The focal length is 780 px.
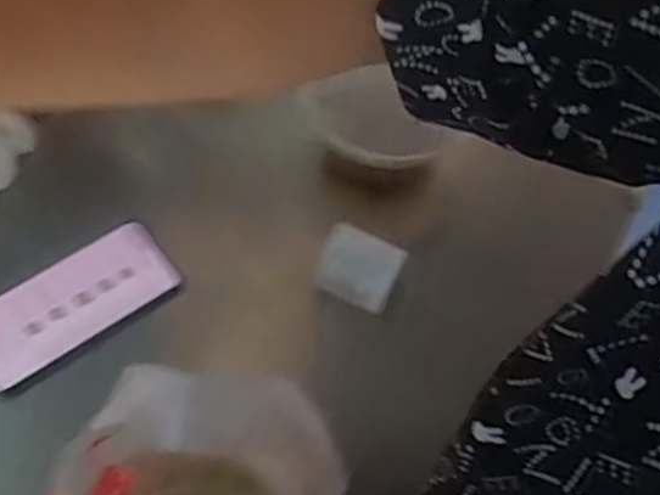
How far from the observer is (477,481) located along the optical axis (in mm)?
321

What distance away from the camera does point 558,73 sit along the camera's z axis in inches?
10.19

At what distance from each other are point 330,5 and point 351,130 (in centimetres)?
31.5

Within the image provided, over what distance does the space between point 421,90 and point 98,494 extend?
0.280 meters

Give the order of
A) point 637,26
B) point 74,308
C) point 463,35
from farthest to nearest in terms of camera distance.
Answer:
point 74,308, point 463,35, point 637,26

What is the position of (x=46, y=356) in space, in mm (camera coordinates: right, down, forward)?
(-204, 79, 555)

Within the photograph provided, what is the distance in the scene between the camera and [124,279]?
594mm

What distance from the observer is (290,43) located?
26.1 centimetres

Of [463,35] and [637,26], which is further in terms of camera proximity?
[463,35]

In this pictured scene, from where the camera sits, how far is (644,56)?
0.766ft

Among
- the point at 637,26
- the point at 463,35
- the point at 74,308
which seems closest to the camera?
the point at 637,26

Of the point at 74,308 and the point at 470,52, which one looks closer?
the point at 470,52

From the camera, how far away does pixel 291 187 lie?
0.694m

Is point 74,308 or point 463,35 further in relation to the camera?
point 74,308

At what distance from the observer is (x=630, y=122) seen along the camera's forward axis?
25.3 centimetres

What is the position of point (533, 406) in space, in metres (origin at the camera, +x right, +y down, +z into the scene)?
(0.073, 0.057, 0.286)

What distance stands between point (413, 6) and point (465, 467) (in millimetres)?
179

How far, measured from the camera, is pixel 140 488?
426mm

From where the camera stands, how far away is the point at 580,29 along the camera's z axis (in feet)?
0.796

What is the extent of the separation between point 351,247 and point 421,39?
310 millimetres

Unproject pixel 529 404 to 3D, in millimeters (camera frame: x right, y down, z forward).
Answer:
(71, 56, 285)

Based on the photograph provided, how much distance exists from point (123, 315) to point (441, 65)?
0.369 m

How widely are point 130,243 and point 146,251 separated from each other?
0.045 feet
